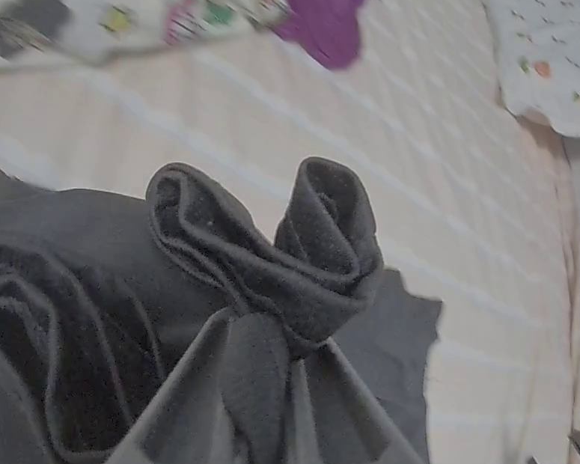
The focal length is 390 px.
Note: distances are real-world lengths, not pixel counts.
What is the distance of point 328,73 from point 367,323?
257 millimetres

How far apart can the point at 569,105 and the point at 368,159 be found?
0.629 meters

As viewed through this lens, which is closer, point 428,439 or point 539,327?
point 428,439

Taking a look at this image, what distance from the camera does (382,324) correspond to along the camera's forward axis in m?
0.353

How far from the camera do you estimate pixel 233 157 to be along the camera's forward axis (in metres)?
0.305

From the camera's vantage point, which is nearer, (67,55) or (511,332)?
(67,55)

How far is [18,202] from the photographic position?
0.631 ft

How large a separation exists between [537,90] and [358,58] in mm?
522

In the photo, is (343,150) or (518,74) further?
(518,74)

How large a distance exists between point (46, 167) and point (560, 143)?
1.105 metres

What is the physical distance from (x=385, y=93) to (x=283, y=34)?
163mm

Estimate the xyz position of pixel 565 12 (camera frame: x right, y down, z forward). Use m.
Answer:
(0.825, -0.573, 0.870)

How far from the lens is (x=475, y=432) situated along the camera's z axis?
0.446m

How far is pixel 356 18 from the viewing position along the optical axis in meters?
0.378

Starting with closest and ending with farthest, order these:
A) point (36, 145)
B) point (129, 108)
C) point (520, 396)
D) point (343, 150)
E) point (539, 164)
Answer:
point (36, 145)
point (129, 108)
point (343, 150)
point (520, 396)
point (539, 164)

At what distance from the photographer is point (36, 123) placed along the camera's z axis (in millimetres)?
213

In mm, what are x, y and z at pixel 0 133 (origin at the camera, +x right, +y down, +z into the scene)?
(-180, -51, 198)

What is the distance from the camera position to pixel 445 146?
524 mm

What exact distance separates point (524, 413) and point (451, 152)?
40.0 centimetres

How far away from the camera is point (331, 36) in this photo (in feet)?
1.221

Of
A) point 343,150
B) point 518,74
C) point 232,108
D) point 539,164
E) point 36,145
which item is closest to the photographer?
point 36,145

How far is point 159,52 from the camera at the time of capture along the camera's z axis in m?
0.274

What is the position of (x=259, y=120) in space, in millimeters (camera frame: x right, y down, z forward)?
(-27, -96, 328)
